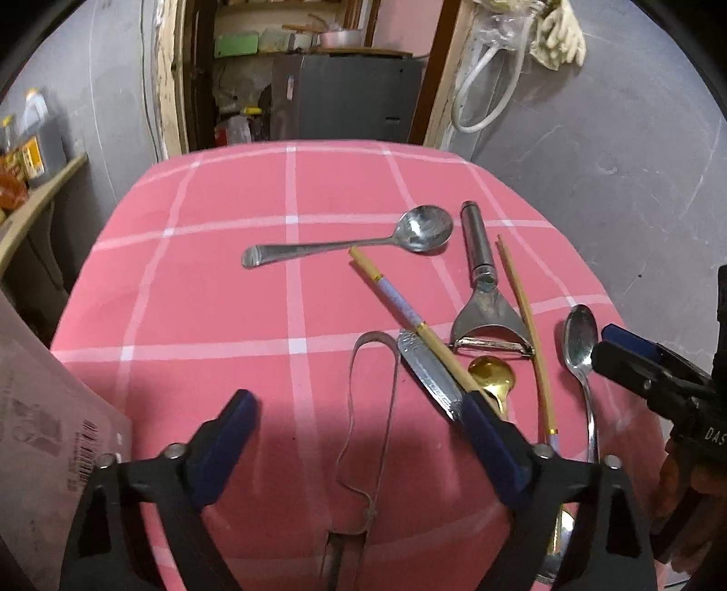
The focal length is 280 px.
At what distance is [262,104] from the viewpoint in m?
1.179

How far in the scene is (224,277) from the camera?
0.529 ft

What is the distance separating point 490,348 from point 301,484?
126 millimetres

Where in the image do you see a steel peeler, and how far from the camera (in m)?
[481,291], 0.171 m

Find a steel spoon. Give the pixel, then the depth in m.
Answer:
(424, 229), 0.198 m

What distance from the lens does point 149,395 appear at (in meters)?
0.110

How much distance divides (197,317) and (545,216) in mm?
738

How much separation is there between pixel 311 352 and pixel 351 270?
6.4 cm

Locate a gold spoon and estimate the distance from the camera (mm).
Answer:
(492, 374), 142 mm

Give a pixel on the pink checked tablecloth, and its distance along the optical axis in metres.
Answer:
(218, 291), 0.154 metres

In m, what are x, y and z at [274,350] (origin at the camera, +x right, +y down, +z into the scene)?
(-0.043, 0.018, 0.139)

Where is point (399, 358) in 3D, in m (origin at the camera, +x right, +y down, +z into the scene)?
(0.021, 0.022, 0.145)

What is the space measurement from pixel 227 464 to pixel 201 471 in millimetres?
16

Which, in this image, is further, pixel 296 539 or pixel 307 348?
pixel 307 348

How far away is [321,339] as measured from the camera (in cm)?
14.7

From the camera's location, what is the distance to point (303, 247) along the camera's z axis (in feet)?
0.606

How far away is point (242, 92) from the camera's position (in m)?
1.207

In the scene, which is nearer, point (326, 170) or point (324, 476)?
point (324, 476)

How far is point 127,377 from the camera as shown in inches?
4.39

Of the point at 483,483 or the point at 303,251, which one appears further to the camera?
the point at 303,251

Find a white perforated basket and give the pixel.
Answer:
(46, 409)

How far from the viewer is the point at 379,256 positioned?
19.1 centimetres

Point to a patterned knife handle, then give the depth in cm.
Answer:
[430, 377], 13.3 cm
